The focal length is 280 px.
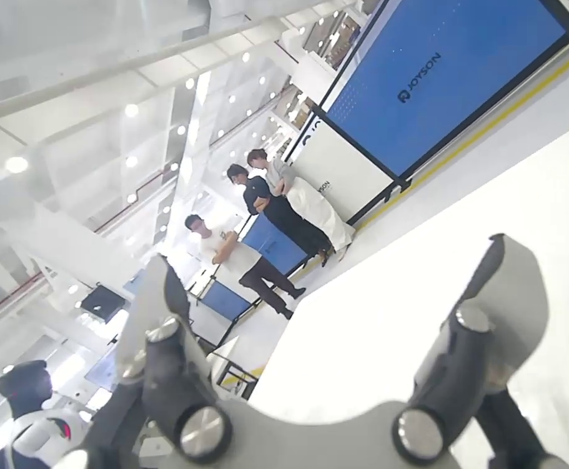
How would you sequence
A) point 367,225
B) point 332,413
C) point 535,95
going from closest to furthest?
point 332,413 → point 535,95 → point 367,225

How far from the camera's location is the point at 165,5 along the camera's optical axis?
3.222 metres

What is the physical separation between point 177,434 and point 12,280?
5592mm

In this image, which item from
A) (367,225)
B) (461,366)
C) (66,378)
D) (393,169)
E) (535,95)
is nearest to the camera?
(461,366)

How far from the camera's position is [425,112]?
6.779ft

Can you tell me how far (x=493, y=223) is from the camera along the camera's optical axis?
32.9cm

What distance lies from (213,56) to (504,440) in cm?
421.5

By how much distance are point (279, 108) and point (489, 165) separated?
430.6 centimetres

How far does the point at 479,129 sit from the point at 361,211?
1.357 meters

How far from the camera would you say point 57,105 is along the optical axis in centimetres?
290.5

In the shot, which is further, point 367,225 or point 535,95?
point 367,225

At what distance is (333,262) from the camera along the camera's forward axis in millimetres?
3123

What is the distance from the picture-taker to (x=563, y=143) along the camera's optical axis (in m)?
0.297

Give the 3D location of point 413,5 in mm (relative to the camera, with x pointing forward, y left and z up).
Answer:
(1718, -872, 1535)

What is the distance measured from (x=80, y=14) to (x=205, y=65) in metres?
1.096

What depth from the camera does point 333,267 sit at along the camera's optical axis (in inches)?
117.58

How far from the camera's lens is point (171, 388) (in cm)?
7.4

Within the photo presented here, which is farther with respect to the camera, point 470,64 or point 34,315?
point 34,315

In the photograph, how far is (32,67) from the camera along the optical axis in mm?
2857

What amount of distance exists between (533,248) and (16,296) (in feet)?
18.325

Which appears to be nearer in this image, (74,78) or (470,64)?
(470,64)

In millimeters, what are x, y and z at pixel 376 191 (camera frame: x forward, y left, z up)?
(2723, -966, 440)

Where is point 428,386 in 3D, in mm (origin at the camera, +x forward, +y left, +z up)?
(60, -34, -36)
